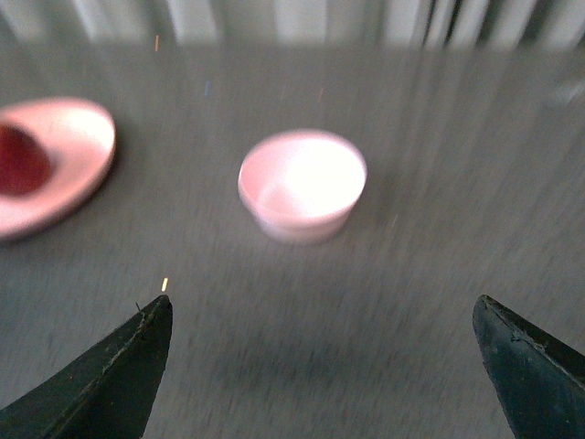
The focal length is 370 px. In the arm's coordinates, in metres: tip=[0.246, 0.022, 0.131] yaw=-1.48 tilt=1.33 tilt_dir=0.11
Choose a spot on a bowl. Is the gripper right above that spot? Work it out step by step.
Bowl: pixel (302, 180)
Going straight down, the gripper lands: below the image
Error right in the image ≈ -0.008 m
Error up in the image ≈ 0.258 m
Image right, in the arm's axes = (cos(yaw), sin(yaw)) = (cos(-1.48), sin(-1.48)) = (0.091, -0.996)
Image up, in the arm's axes = (-sin(yaw), cos(yaw)) = (0.996, 0.091)
Move = error right × image right + error up × image up = -0.008 × (0.091, -0.996) + 0.258 × (0.996, 0.091) = (0.256, 0.031) m
New position = tip + move = (0.246, 0.022) + (0.256, 0.031) = (0.502, 0.053) m
Length of the move = √(0.256² + 0.031²) = 0.258 m
Lined up (within 0.02 m)? 0.258 ≥ 0.02, so no
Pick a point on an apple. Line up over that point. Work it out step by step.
Apple: pixel (25, 164)
Going straight down, the gripper lands: below the image
Error right in the image ≈ -0.298 m
Error up in the image ≈ 0.258 m
Image right, in the arm's axes = (cos(yaw), sin(yaw)) = (cos(-1.48), sin(-1.48)) = (0.091, -0.996)
Image up, in the arm's axes = (-sin(yaw), cos(yaw)) = (0.996, 0.091)
Move = error right × image right + error up × image up = -0.298 × (0.091, -0.996) + 0.258 × (0.996, 0.091) = (0.230, 0.320) m
New position = tip + move = (0.246, 0.022) + (0.230, 0.320) = (0.476, 0.342) m
Length of the move = √(0.230² + 0.320²) = 0.394 m
Lined up already (within 0.02 m)? 0.394 ≥ 0.02, so no
